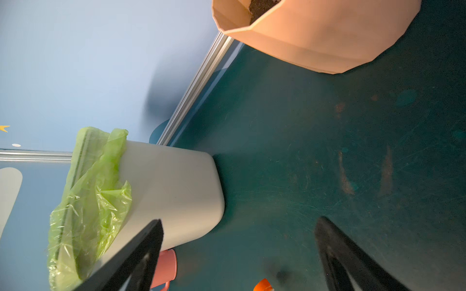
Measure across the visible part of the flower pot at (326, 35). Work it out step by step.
True size ~ 19.9 cm
Edge pixels: (231, 36), (399, 36)
Size in the image = 399 - 231 = 168 px
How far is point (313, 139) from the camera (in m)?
0.269
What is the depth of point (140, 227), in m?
0.285
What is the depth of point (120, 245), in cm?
26.9
